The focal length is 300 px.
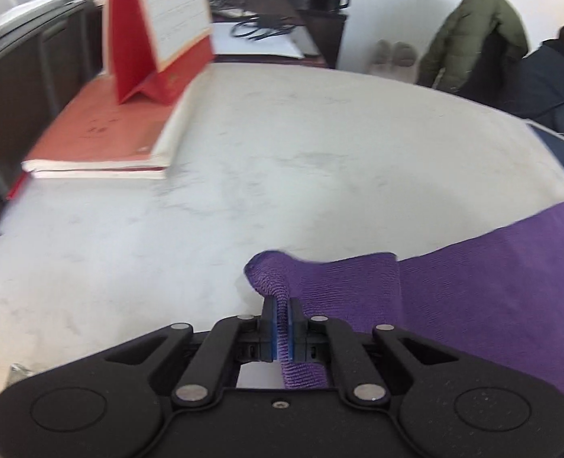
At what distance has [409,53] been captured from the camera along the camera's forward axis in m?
1.654

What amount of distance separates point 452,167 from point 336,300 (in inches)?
10.26

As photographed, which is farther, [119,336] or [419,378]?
[119,336]

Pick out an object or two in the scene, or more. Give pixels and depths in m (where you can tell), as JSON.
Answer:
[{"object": "red-covered book", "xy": [113, 134], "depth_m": 0.269}, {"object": "seated person", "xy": [557, 73]}, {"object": "towel", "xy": [476, 292], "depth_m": 0.227}, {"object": "green jacket", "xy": [476, 33], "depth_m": 0.859}, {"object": "red desk calendar", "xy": [161, 25], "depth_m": 0.251}]

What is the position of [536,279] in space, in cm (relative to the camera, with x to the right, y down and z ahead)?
(28.1, 5.5, 24.0)

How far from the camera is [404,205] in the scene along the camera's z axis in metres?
0.286

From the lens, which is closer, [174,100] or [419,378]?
[419,378]

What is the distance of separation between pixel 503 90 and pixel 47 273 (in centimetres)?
137.2

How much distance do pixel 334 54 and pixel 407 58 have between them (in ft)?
1.976

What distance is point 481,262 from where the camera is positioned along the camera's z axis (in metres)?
0.248

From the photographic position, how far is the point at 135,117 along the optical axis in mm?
289

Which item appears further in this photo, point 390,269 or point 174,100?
point 174,100

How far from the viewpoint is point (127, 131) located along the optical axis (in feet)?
0.893

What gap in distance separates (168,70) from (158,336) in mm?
308

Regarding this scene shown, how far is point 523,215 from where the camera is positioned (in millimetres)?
305

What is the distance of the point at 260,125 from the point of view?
1.136 ft

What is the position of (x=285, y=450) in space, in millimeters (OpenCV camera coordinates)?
(1, 40, 44)

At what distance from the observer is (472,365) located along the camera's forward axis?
0.061 metres
